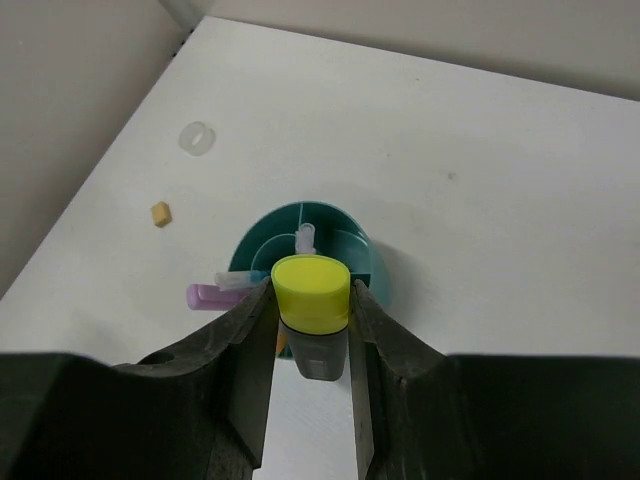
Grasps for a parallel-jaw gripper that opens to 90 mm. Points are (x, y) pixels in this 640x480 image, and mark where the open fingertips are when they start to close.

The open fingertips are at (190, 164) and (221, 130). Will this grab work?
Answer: No

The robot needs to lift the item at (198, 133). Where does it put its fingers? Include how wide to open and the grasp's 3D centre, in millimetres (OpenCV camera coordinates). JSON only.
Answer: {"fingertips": [[182, 156], [212, 122]], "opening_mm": 70, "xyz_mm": [-205, -151, 609]}

